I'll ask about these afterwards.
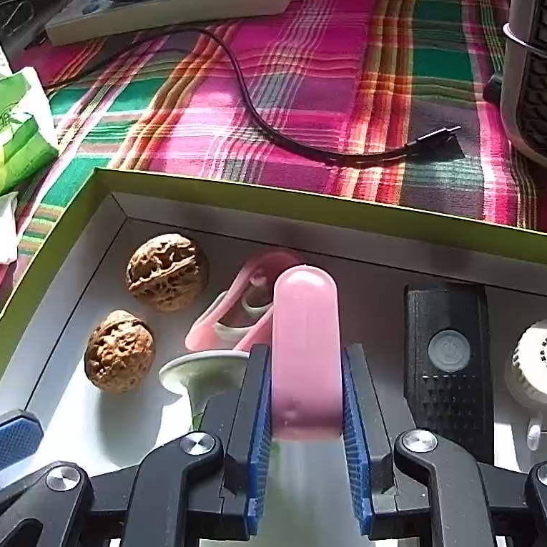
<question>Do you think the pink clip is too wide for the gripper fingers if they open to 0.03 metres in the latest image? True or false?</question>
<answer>false</answer>
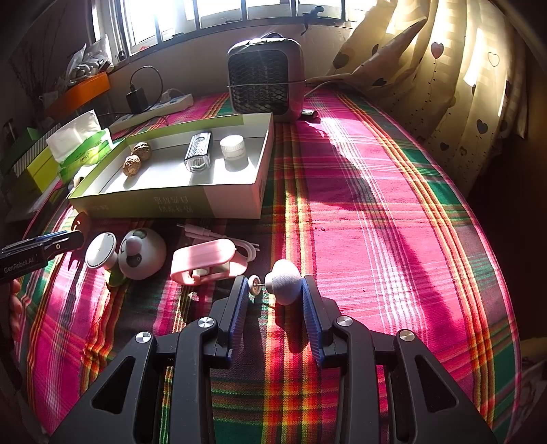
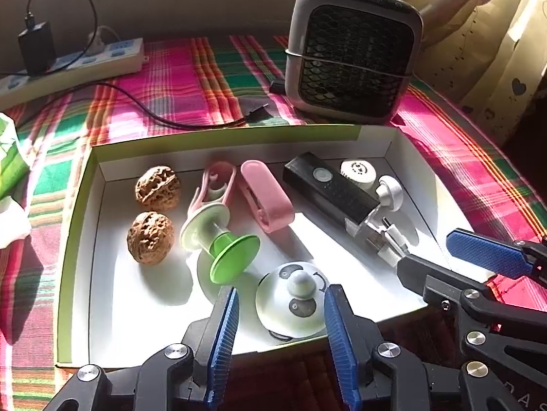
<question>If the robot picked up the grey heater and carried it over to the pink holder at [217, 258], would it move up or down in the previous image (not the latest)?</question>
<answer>down</answer>
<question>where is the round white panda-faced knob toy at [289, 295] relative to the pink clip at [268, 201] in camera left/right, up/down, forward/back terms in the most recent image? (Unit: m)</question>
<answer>right 0.012 metres / down 0.047 metres / back 0.037 metres</answer>
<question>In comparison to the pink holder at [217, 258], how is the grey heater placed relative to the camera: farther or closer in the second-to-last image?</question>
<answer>farther</answer>
